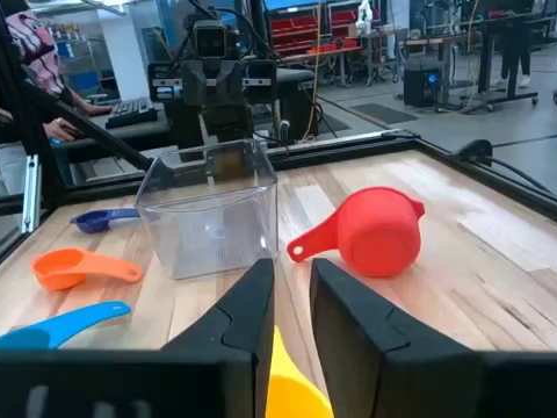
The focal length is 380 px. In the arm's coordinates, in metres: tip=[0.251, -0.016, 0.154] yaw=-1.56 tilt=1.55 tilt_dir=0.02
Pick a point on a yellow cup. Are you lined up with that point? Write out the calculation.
Yellow cup: at (294, 383)
Spot straight below the gripper: below the image
Error right in the image ≈ -0.008 m
Error up in the image ≈ 0.078 m
Image right, in the arm's axes = (cos(yaw), sin(yaw)) = (cos(-1.56), sin(-1.56)) = (0.011, -1.000)
Image up, in the arm's axes = (-sin(yaw), cos(yaw)) = (1.000, 0.011)
Move = error right · image right + error up · image up = -0.008 · (0.011, -1.000) + 0.078 · (1.000, 0.011) = (0.078, 0.009) m
New position = tip + move = (0.251, -0.016) + (0.078, 0.009) = (0.329, -0.007) m
Length of the move = √(0.078² + 0.009²) = 0.079 m
Lined up (within 0.02 m)? 0.079 ≥ 0.02, so no
